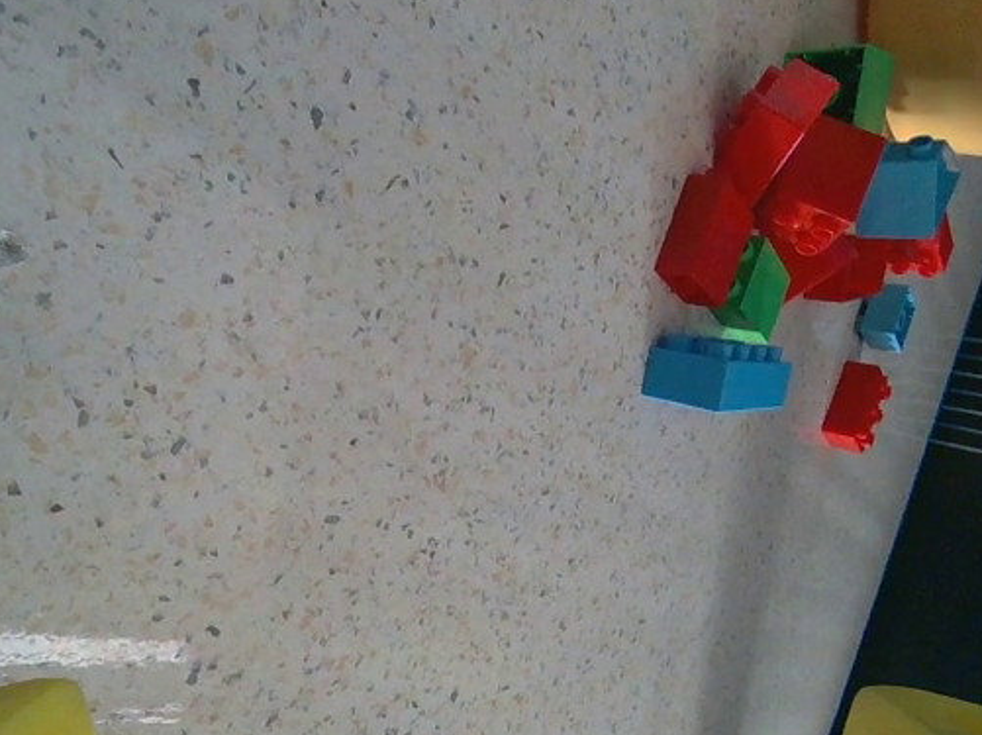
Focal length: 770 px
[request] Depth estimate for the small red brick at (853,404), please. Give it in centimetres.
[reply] 45.9 centimetres
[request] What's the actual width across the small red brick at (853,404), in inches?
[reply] 1.2 inches
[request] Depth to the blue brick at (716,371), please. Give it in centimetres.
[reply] 26.9 centimetres
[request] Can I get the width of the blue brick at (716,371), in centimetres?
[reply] 2.6 centimetres
